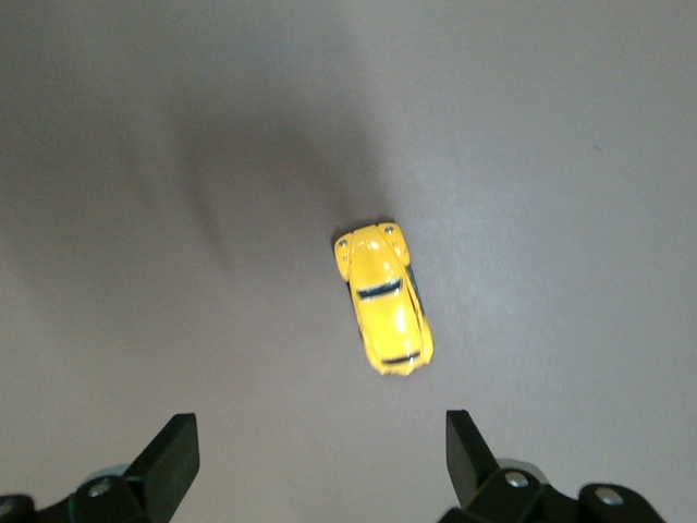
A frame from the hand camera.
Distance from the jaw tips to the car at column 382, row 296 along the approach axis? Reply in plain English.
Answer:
The car at column 382, row 296 is 0.083 metres ahead.
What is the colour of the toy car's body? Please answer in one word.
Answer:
Yellow
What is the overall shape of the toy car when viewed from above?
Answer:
Elongated with rounded edges
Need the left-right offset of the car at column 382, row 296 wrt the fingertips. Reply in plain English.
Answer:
Approximately 0.030 metres to the right.
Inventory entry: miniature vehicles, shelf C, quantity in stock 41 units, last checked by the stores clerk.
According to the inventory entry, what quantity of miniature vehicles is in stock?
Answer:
41 units
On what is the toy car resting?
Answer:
On a plain grey surface
